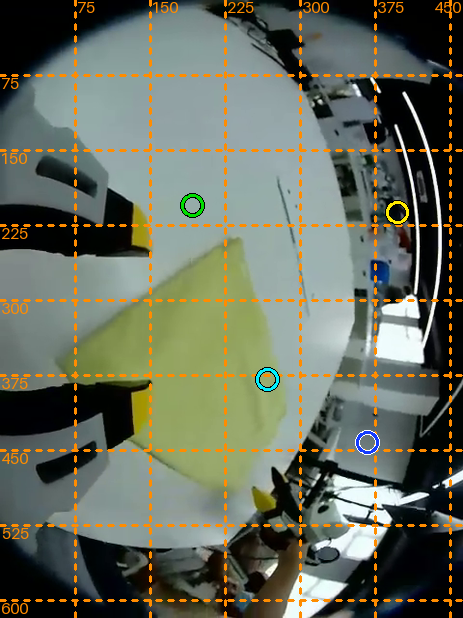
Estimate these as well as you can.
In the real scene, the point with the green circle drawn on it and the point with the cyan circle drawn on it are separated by 0.3 m, point to point.
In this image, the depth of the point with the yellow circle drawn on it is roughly 3.6 m.
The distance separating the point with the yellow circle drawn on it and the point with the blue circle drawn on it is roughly 5.6 m.
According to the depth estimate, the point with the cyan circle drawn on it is 0.3 m from the camera.
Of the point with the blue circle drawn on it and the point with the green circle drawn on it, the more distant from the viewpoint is the point with the blue circle drawn on it.
